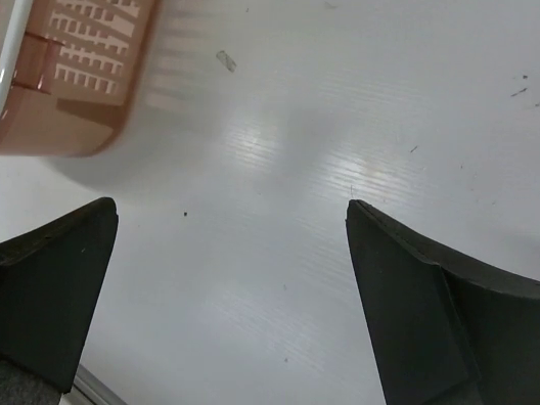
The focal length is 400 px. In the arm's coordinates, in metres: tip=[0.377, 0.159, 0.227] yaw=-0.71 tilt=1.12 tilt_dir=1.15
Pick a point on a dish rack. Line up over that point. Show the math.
Dish rack: at (26, 66)
Spot straight below the gripper: (369, 217)
Error right in the image ≈ -0.233 m
Error up in the image ≈ 0.121 m
Image right, in the arm's axes = (cos(yaw), sin(yaw)) = (cos(-0.71), sin(-0.71)) = (0.758, -0.652)
Image up, in the arm's axes = (-sin(yaw), cos(yaw)) = (0.652, 0.758)
Move = error right × image right + error up × image up = -0.233 × (0.758, -0.652) + 0.121 × (0.652, 0.758) = (-0.098, 0.244) m
Target = tip + move = (0.377, 0.159) + (-0.098, 0.244) = (0.279, 0.403) m
Length of the move = √((-0.098)² + 0.244²) = 0.263 m
Lined up before moving (within 0.02 m)? 0.263 ≥ 0.02, so no
